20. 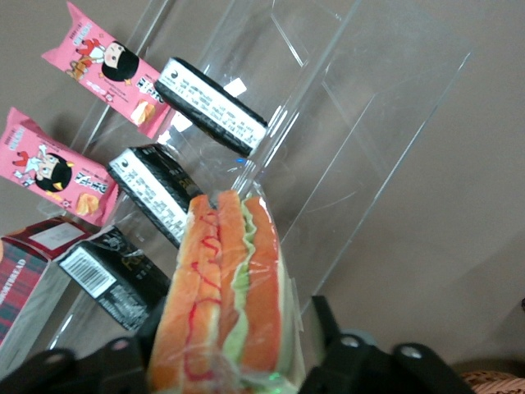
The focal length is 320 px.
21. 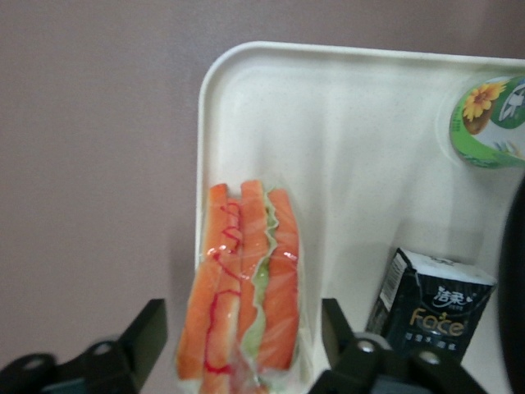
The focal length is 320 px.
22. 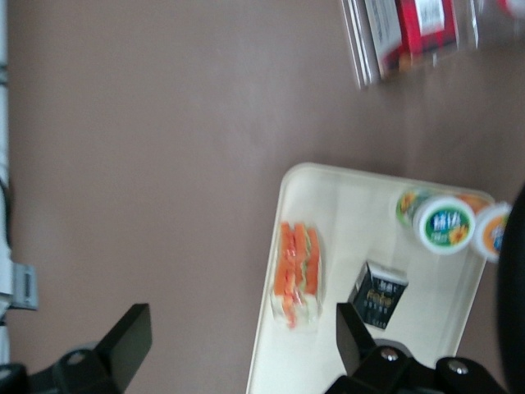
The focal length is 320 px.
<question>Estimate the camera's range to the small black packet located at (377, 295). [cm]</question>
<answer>about 38.9cm</answer>
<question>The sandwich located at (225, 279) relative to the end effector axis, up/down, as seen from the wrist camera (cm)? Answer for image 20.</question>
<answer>2.1cm up</answer>
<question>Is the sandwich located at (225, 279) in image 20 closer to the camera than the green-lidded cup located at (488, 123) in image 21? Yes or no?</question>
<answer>yes</answer>
